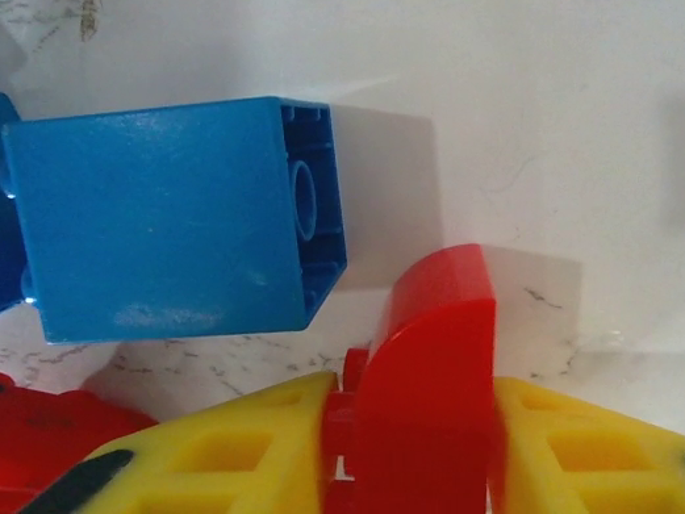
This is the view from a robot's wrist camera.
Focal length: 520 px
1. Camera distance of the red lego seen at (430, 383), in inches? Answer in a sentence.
The estimated depth of the red lego seen at (430, 383) from the camera is 2.8 in.
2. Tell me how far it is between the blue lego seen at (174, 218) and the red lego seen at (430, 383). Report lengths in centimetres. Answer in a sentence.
The blue lego seen at (174, 218) and the red lego seen at (430, 383) are 4.2 cm apart.
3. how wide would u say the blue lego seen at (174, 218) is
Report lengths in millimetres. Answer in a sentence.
The width of the blue lego seen at (174, 218) is 32 mm.
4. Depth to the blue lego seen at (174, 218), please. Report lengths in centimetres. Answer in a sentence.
The distance from the camera to the blue lego seen at (174, 218) is 7.0 cm.
